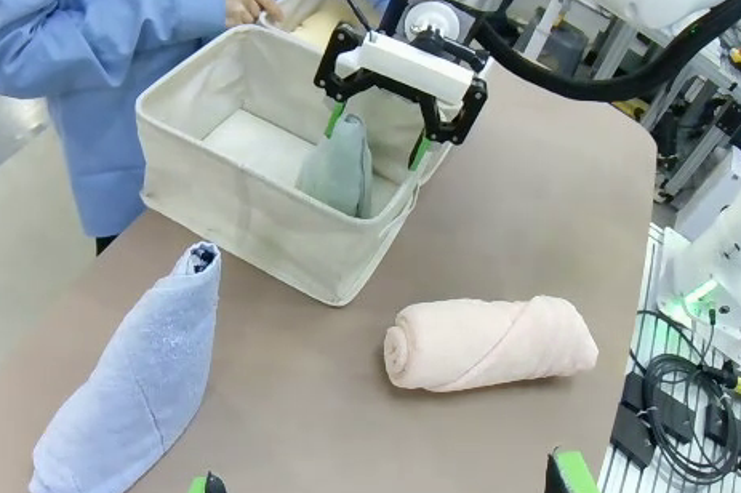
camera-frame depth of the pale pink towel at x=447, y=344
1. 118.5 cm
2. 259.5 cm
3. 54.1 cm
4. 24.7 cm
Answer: 3.
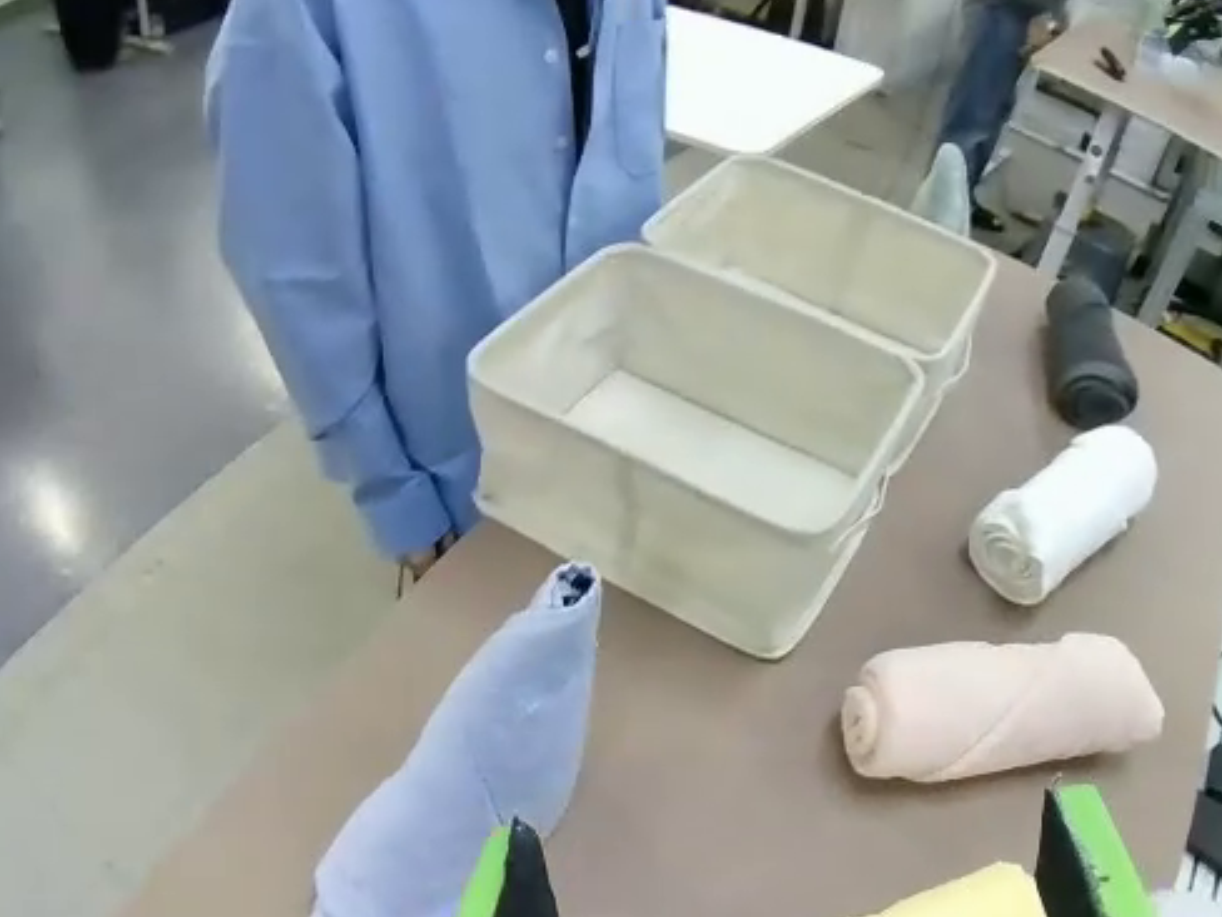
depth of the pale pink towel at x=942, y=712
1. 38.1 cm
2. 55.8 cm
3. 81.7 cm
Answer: 2.
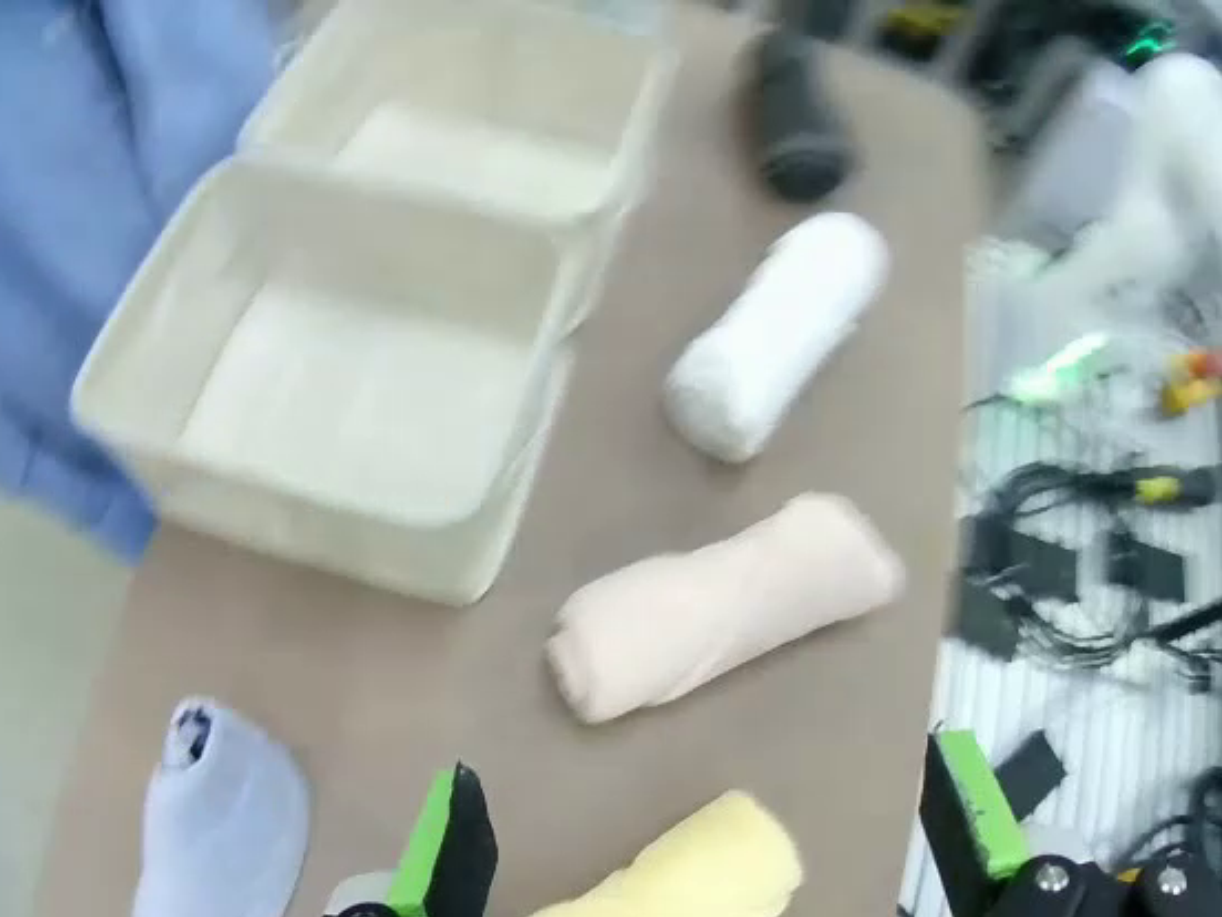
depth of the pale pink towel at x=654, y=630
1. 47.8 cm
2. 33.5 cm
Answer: 1.
